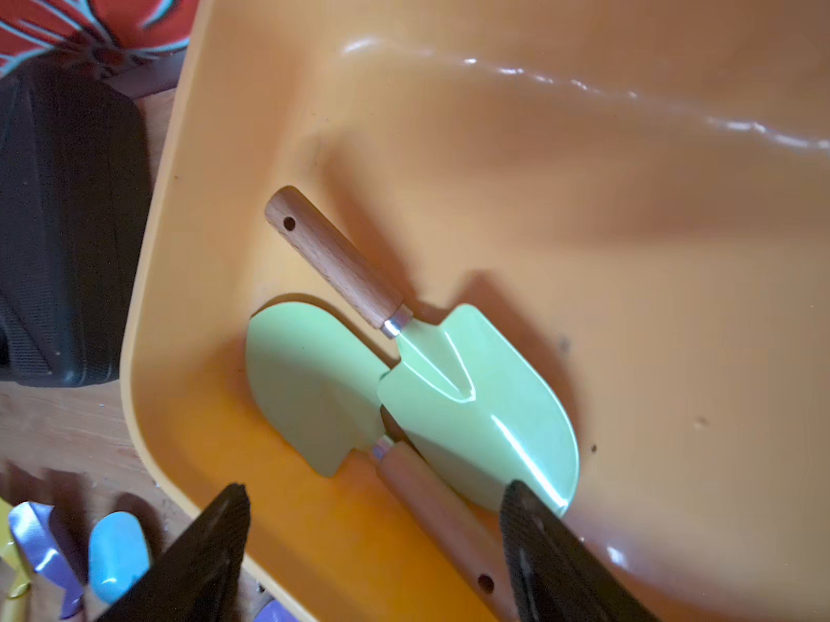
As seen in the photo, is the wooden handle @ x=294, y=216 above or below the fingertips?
above
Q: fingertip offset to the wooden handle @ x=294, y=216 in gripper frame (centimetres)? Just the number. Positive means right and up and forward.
(-4.1, +4.7, +10.7)
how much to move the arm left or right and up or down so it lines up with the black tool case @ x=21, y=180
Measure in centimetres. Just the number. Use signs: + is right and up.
(-21.9, +5.6)
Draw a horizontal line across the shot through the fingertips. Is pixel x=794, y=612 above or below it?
below
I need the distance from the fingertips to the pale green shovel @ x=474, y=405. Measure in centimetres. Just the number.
9.2
